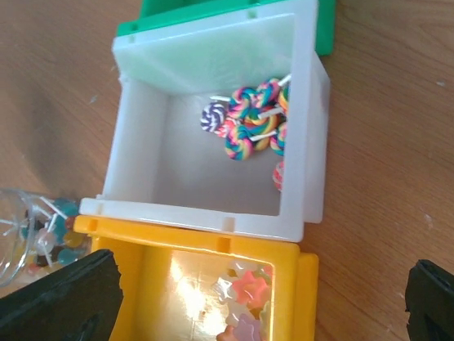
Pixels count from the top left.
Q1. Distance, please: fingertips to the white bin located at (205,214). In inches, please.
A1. 3

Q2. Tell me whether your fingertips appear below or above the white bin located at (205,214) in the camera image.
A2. below

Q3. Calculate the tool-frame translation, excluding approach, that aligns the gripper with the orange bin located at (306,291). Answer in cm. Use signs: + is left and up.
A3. [-2, -7]

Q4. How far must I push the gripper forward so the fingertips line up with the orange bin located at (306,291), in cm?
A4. 6

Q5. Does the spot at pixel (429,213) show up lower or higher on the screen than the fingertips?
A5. higher

